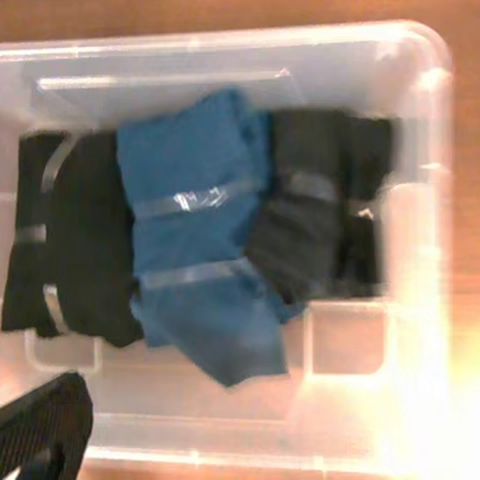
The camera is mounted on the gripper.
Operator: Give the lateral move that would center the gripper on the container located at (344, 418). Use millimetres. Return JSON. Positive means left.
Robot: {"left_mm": -37}
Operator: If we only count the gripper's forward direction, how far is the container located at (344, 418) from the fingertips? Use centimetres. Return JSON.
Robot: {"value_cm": 18.3}
